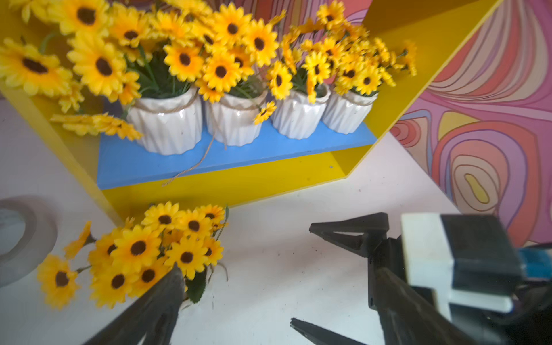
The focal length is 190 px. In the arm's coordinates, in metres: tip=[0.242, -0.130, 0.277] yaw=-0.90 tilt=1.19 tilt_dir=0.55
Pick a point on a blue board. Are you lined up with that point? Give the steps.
Blue board: pixel (268, 149)
Going straight down, the gripper lands at: (227, 323)
Gap right in the picture: about 0.021 m
Gap up in the picture: about 0.211 m
Picture right, in the arm's axes = (cos(yaw), sin(yaw)) = (cos(-0.90), sin(-0.90)) = (0.622, -0.783)
Picture up, in the arm's axes = (-sin(yaw), cos(yaw)) = (0.783, 0.622)
Move = gap right * picture right + gap up * picture up = 0.021 * (0.622, -0.783) + 0.211 * (0.783, 0.622) = (0.178, 0.115) m
Goal = tip + move = (0.242, -0.130) + (0.178, 0.115) = (0.420, -0.015) m
Distance to move = sqrt(0.178^2 + 0.115^2) = 0.212 m
Lined up (within 0.02 m)? 0.212 >= 0.02, so no
